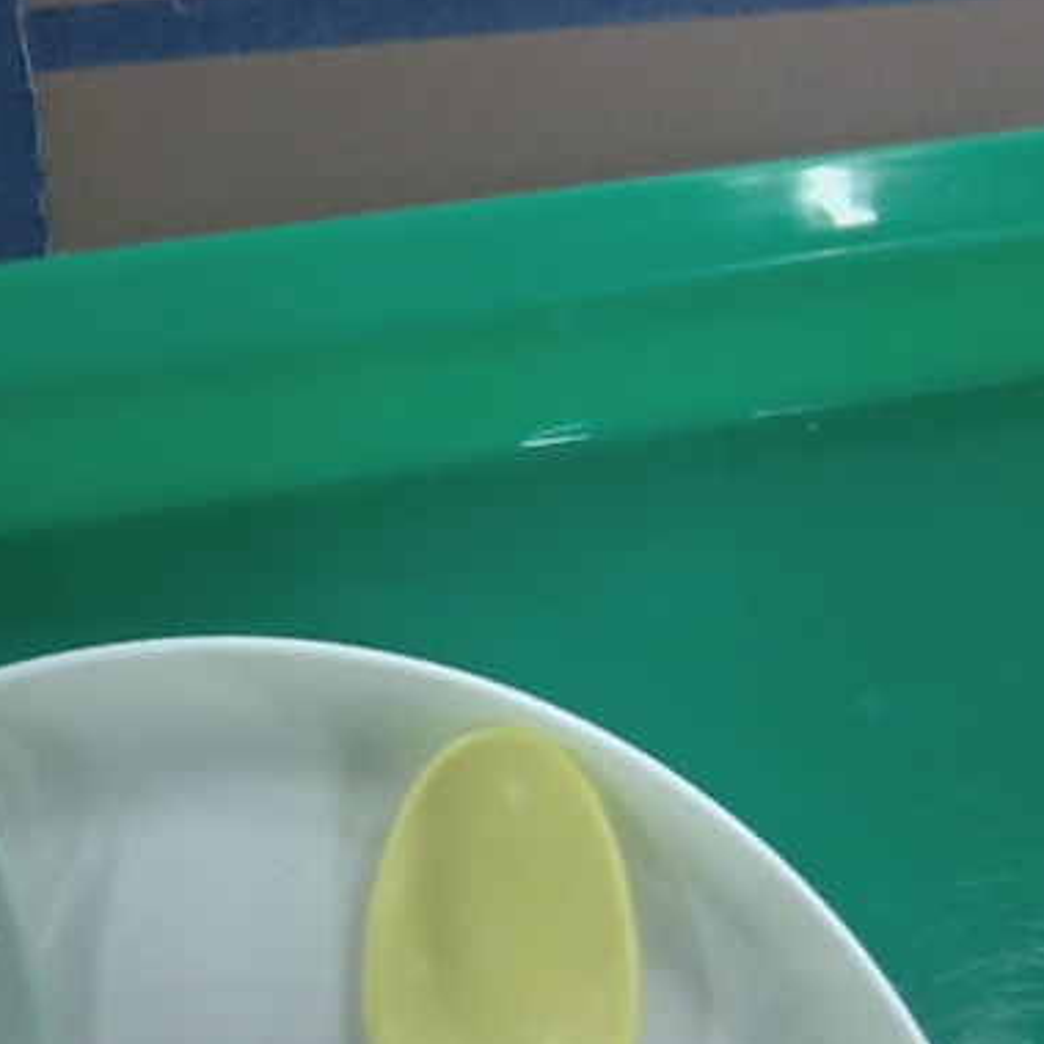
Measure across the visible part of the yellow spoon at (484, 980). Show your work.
True size ≈ 3.3 cm
Opposite edges: (364, 980), (637, 980)
Size in pixels = 637 − 364 = 273 px
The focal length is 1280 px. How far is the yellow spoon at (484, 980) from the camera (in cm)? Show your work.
Depth = focal length × true size / size in pixels = 1280 × 3.3 / 273 = 15.5 cm
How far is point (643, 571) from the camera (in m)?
0.18
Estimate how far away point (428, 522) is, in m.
0.18
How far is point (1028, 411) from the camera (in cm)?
18.7
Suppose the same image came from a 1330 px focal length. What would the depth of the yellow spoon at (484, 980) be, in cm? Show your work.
Depth = focal length × true size / size in pixels = 1330 × 3.3 / 273 = 16.1 cm
